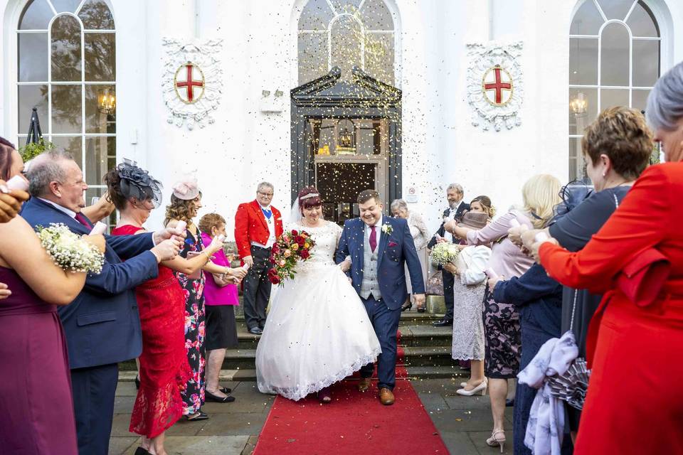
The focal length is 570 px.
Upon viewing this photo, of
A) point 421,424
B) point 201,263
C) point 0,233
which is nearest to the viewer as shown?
point 0,233

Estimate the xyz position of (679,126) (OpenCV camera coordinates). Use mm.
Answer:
(1154, -346, 1958)

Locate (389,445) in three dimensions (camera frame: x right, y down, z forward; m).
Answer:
(0.39, 1.78, 4.67)

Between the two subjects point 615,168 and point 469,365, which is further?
point 469,365

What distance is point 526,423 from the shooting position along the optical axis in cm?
339

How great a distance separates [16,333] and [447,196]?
6.90 metres

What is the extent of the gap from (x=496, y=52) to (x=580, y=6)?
85.2 inches

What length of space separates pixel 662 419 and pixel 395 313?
4420mm

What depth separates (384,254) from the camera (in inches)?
245

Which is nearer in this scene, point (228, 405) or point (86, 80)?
point (228, 405)

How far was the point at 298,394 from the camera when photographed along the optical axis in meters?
5.82

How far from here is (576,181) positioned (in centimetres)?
345

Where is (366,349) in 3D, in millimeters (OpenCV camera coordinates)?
(252, 1254, 5891)

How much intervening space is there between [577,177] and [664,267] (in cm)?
902

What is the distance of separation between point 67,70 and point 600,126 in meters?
9.94

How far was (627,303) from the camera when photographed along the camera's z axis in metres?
2.00

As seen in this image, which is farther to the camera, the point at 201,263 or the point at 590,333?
the point at 201,263

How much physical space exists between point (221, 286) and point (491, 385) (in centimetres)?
283

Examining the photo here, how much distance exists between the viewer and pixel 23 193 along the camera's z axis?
6.82ft

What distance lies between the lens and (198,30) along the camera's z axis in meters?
9.45

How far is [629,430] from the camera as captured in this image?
1.90 meters

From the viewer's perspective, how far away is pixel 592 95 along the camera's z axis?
10.2 meters

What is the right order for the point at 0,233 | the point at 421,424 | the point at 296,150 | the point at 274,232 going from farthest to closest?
the point at 296,150 → the point at 274,232 → the point at 421,424 → the point at 0,233
